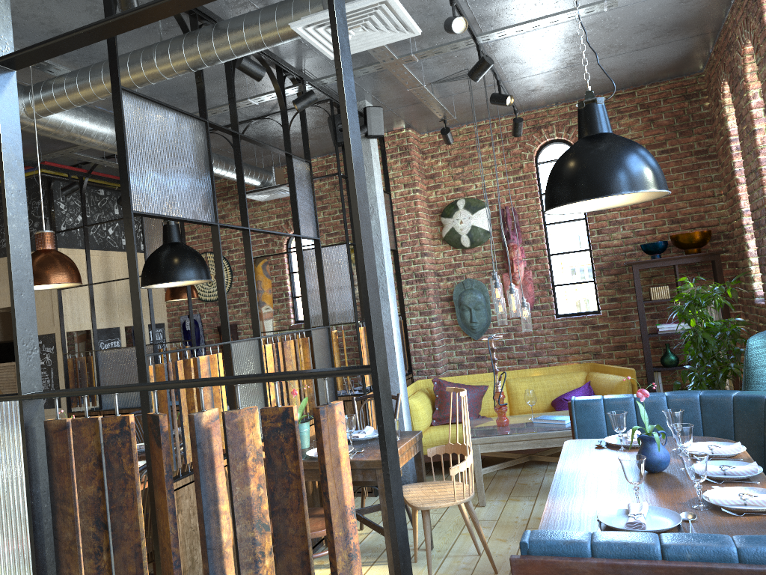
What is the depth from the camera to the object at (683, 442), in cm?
289.0
